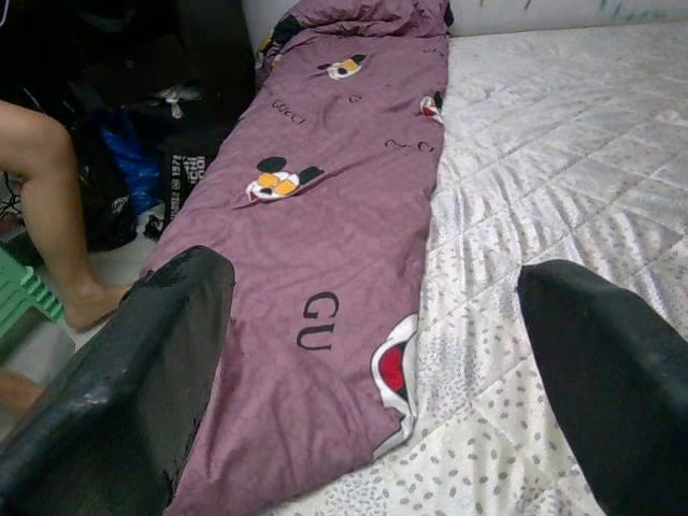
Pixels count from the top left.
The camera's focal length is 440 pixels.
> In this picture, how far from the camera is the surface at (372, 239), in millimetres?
606 mm
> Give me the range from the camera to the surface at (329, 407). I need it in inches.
16.2 in
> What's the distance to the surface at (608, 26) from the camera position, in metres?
1.183 m
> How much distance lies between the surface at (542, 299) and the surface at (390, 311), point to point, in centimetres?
41.6 cm
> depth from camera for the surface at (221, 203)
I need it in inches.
29.1 in
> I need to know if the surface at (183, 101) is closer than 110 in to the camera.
yep
